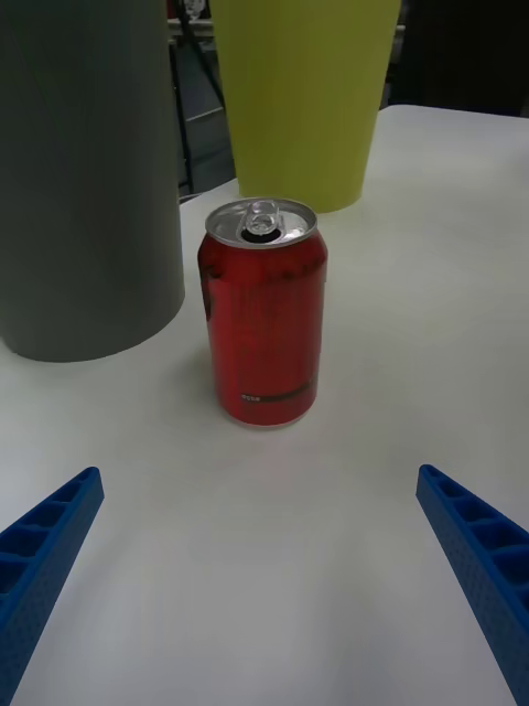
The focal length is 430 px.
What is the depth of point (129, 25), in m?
0.222
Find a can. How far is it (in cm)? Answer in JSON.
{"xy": [263, 280], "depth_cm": 19.9}
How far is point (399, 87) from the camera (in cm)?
136.7
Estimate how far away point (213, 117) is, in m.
3.603
